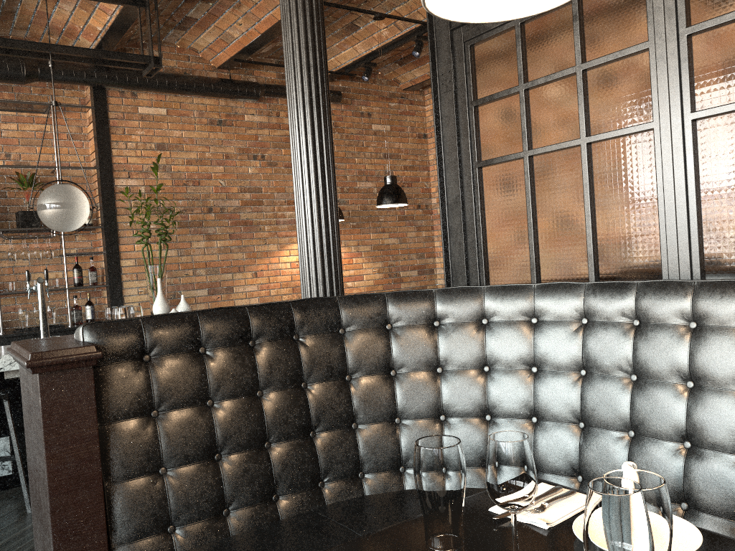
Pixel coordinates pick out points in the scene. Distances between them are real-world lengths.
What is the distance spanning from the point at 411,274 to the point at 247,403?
6.25 metres

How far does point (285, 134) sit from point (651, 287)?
5832 millimetres

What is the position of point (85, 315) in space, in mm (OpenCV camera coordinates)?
(-2757, 390, 6230)

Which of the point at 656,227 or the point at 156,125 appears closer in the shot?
the point at 656,227

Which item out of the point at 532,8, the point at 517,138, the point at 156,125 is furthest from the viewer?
the point at 156,125

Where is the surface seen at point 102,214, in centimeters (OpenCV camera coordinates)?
(-256, -59, 616)

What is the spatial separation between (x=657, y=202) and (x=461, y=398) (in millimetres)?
1055

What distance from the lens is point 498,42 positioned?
9.87ft

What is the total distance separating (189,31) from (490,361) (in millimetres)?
5247

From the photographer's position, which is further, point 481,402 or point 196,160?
point 196,160

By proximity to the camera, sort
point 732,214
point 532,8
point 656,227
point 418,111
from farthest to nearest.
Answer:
1. point 418,111
2. point 656,227
3. point 732,214
4. point 532,8

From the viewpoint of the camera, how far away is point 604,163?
102 inches

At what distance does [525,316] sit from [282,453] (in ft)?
3.22

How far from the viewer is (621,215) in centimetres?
255

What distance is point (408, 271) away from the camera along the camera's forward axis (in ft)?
27.1

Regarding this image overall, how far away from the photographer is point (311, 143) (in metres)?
2.86

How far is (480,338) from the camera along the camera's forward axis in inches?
92.2

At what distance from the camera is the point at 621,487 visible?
3.00 feet

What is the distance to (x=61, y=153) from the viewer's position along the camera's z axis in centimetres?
631

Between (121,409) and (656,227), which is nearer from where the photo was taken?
(121,409)

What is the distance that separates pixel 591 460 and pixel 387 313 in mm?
865

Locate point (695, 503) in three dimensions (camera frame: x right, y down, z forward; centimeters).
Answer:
(93, 64, 180)

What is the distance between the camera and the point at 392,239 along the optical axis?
8.12 m
